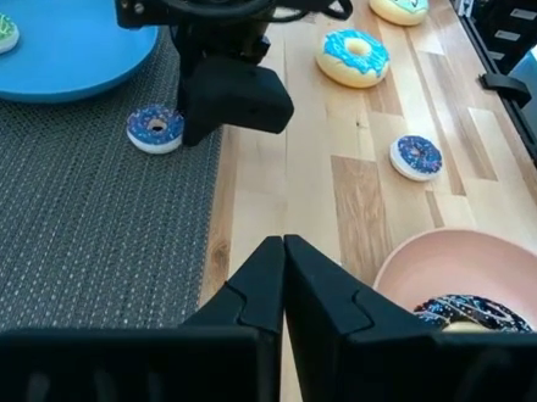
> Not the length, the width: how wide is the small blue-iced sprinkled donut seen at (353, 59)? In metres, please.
My estimate is 0.077m.
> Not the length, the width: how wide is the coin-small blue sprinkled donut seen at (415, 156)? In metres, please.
My estimate is 0.048m.
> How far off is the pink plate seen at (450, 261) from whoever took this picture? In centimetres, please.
Close to 31.8cm.
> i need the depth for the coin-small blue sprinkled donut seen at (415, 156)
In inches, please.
14.7in or so.
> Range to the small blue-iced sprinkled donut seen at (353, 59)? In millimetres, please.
The small blue-iced sprinkled donut seen at (353, 59) sits about 432mm away.
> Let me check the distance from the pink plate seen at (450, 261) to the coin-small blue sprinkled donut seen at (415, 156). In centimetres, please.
~10.6cm
